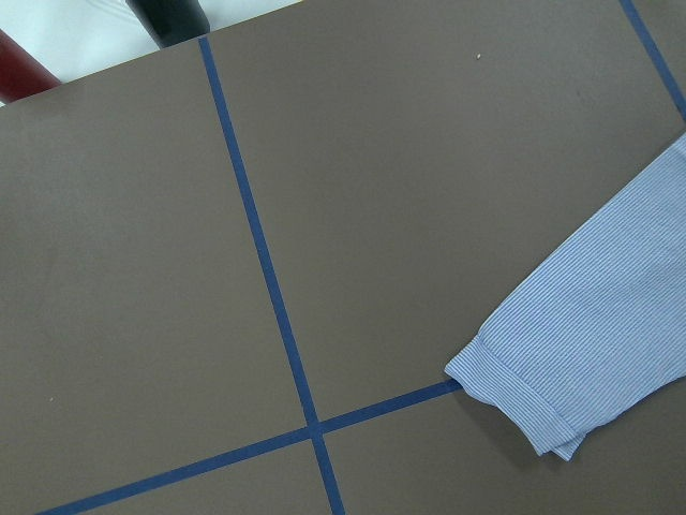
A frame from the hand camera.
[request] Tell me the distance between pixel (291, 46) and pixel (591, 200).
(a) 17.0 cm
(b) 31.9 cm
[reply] b
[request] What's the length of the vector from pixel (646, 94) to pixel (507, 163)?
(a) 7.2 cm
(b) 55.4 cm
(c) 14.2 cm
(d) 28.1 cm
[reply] c
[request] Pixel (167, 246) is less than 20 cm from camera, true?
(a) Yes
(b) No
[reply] b
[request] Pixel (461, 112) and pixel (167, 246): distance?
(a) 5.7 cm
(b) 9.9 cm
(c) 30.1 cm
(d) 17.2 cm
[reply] c
